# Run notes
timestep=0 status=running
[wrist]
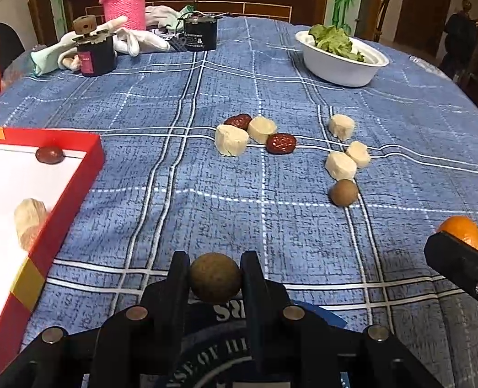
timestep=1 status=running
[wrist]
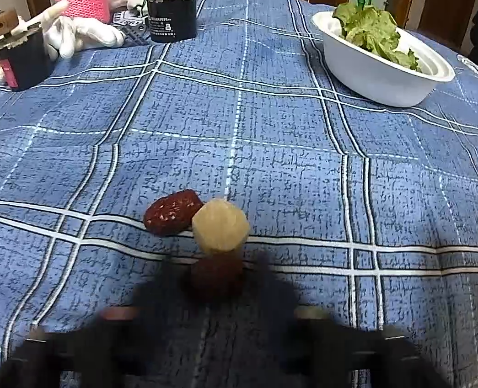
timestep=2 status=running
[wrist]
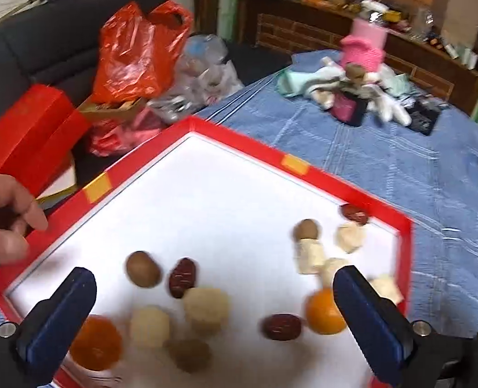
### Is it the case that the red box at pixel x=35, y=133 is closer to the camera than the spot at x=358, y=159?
no

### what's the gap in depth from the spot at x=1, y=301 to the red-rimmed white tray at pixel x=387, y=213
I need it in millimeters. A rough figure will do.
125 millimeters

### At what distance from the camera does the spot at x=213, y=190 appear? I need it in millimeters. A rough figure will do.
260 millimeters

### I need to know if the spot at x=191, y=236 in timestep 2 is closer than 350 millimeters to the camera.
yes

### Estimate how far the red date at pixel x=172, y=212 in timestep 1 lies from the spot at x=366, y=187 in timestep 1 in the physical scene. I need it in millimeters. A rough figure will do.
116 millimeters

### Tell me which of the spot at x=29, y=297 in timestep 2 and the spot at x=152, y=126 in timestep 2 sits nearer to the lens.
the spot at x=29, y=297 in timestep 2

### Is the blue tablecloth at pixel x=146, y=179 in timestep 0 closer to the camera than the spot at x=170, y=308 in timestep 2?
no

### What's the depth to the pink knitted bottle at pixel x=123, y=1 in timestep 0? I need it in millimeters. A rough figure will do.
377 millimeters

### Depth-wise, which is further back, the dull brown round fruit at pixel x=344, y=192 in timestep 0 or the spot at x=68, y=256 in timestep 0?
the dull brown round fruit at pixel x=344, y=192 in timestep 0

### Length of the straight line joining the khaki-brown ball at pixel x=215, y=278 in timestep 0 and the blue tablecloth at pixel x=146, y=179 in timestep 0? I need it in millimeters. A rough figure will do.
133 millimeters

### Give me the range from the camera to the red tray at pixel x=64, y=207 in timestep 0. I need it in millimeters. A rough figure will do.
165 millimeters

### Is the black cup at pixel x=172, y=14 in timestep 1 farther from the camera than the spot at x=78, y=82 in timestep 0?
no

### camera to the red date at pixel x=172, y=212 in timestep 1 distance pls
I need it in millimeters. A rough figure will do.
130 millimeters

